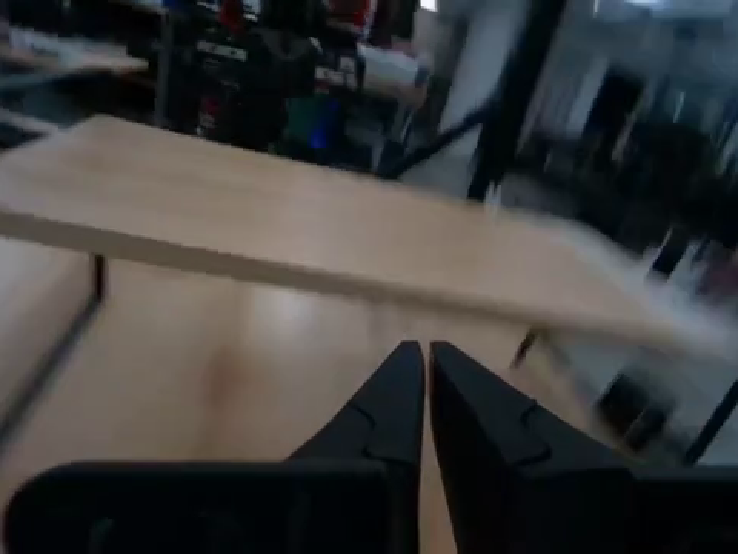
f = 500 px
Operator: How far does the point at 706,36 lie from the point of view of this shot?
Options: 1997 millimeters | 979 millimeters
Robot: 1997 millimeters
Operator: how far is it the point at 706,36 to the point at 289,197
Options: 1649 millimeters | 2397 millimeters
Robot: 2397 millimeters
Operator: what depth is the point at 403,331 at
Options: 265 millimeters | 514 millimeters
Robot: 514 millimeters
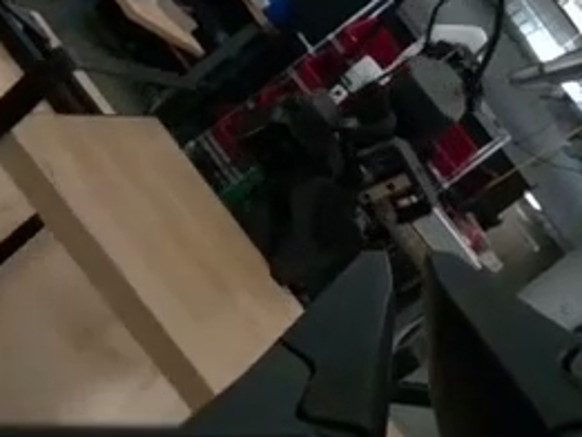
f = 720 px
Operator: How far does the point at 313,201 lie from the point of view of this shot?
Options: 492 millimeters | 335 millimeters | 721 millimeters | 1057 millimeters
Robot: 492 millimeters
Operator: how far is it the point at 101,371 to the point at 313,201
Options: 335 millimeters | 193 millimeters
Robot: 193 millimeters
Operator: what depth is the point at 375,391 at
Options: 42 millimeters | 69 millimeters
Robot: 69 millimeters
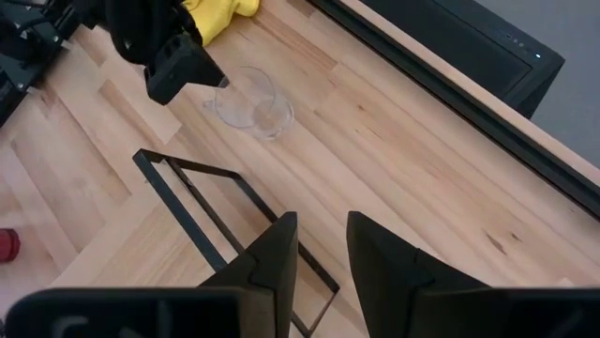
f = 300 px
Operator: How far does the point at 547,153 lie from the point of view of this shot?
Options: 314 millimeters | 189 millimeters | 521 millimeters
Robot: 314 millimeters
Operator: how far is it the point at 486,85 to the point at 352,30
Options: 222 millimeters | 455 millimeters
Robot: 455 millimeters
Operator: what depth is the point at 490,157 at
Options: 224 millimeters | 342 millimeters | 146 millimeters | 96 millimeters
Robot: 342 millimeters
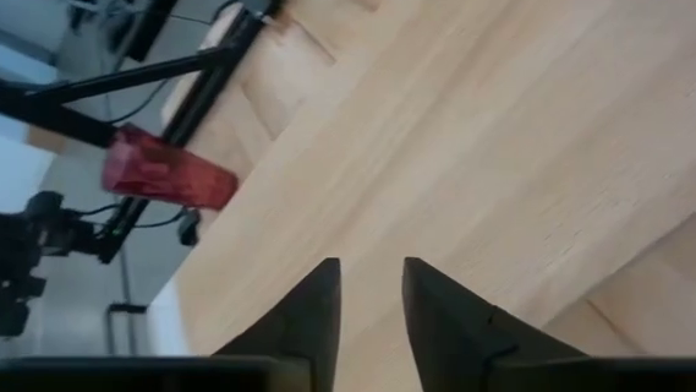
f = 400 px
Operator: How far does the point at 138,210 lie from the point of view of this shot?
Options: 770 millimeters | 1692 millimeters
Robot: 770 millimeters
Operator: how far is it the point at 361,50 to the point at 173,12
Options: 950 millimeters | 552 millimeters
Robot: 950 millimeters
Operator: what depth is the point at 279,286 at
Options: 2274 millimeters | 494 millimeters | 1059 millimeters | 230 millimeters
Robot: 230 millimeters
